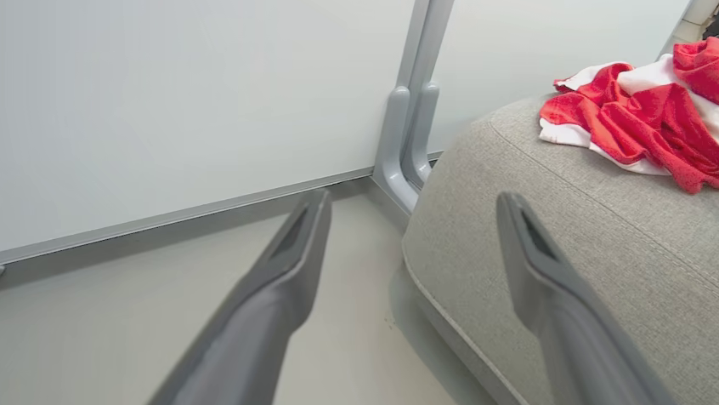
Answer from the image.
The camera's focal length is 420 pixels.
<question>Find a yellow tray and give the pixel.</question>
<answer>I can't see the yellow tray here.</answer>
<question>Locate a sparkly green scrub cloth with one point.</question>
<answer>I don't see the sparkly green scrub cloth anywhere in the frame.</answer>
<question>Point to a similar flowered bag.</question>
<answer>No similar flowered bag in view, so I can't say.</answer>
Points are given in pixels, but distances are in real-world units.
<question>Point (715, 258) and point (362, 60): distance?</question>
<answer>48.7 centimetres</answer>
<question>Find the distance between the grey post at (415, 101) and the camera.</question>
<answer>71.8 centimetres</answer>
